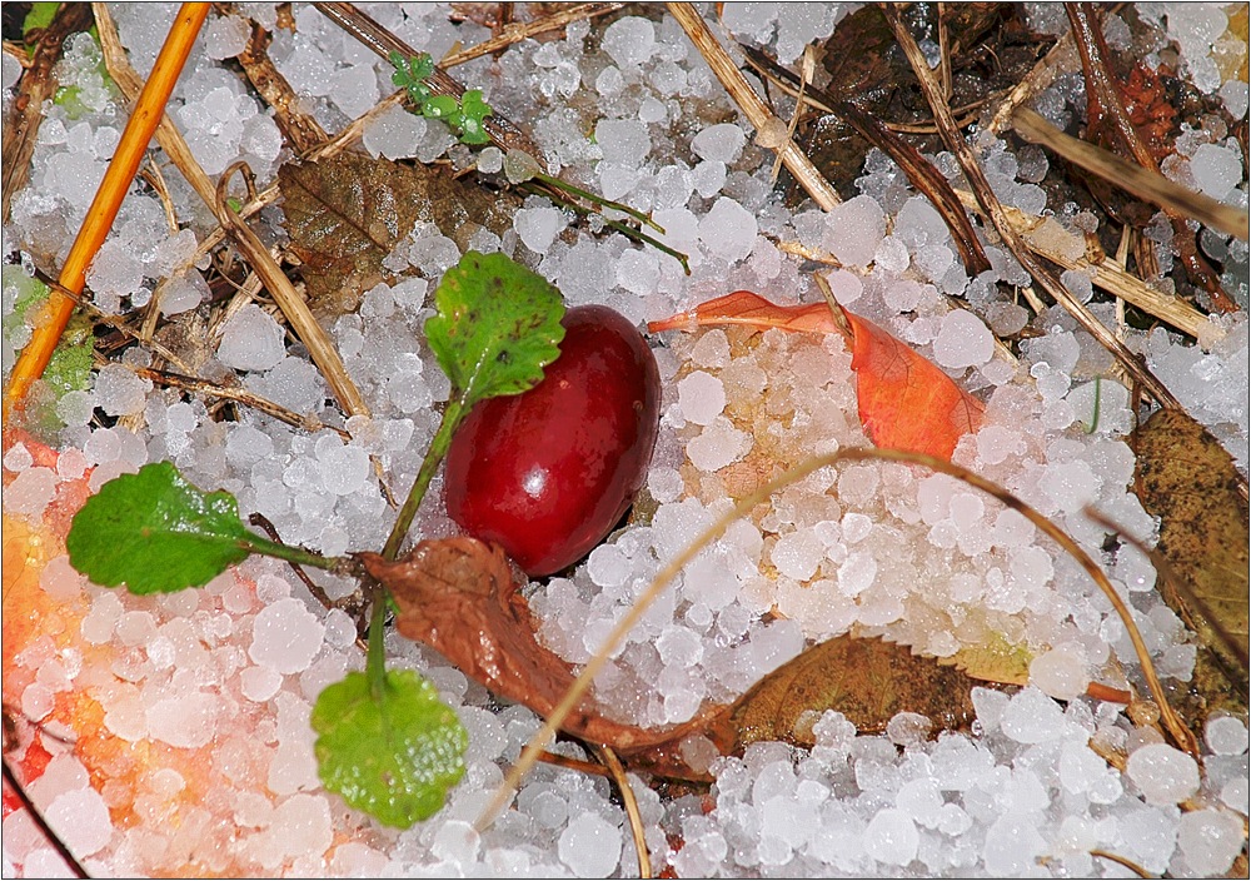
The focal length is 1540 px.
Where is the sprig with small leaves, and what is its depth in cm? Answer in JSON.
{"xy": [212, 537], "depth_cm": 10.1}
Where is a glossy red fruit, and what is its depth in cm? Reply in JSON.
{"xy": [559, 448], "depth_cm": 10.0}
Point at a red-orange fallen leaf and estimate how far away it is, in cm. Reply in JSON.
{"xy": [875, 363], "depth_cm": 10.6}
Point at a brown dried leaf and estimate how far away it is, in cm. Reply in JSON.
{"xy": [489, 631], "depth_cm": 10.1}
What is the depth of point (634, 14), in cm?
11.7
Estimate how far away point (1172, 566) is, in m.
0.107
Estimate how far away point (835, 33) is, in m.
0.116
